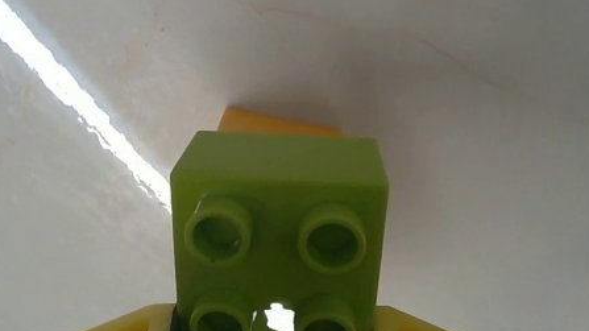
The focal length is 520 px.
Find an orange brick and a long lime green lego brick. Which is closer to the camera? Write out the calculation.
Orange brick: at (274, 119), depth: about 13.6 cm
Long lime green lego brick: at (281, 253), depth: about 7.7 cm
Depths: 7.7 < 13.6
Answer: long lime green lego brick
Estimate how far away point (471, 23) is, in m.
0.126
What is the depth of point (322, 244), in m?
0.075
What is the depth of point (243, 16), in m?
0.128
